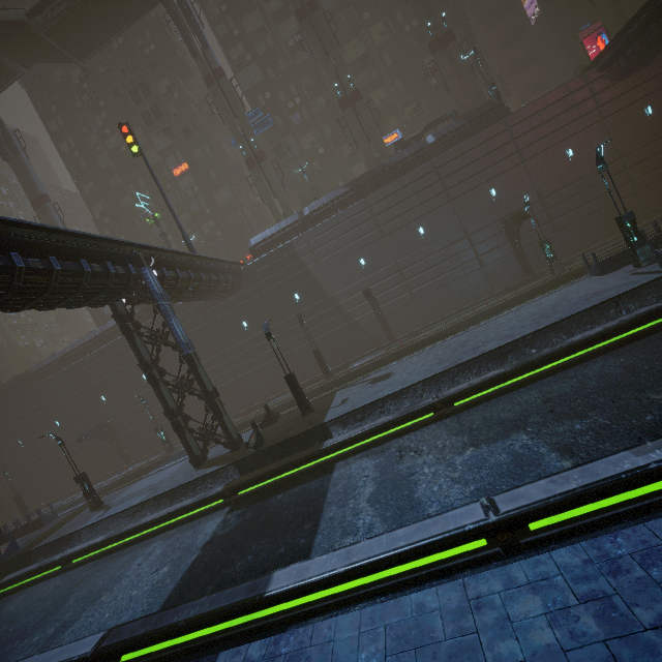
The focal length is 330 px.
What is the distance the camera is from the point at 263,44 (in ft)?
126

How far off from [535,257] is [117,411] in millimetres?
41813

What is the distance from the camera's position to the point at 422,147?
27.4m

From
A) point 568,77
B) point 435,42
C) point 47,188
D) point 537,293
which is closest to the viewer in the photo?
point 537,293

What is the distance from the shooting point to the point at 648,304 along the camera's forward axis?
38.4 ft

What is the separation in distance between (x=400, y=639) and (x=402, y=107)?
146 ft

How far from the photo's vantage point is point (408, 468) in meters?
10.5

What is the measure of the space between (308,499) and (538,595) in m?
8.62

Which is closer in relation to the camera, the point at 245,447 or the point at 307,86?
the point at 245,447

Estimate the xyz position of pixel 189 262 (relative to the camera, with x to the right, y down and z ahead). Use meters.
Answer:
(-9.44, -4.60, 22.12)

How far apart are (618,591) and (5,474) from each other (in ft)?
150

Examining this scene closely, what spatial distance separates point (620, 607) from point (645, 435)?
16.9 ft

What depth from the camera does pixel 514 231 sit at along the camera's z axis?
25.3 meters

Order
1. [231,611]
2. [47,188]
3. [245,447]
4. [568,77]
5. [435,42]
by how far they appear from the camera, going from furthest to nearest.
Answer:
[47,188] → [568,77] → [435,42] → [245,447] → [231,611]

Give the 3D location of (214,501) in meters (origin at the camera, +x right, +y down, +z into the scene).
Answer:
(-5.24, 7.66, 14.91)

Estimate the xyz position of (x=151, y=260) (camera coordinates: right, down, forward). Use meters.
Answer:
(-10.12, -3.99, 18.66)

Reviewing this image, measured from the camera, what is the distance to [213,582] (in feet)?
31.6

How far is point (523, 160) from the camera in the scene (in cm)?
2588

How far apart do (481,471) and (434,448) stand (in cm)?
224

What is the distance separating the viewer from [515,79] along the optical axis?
36.7 meters

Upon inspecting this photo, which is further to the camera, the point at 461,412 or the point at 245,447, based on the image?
the point at 245,447

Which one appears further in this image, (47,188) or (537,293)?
(47,188)

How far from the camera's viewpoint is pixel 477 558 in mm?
6152
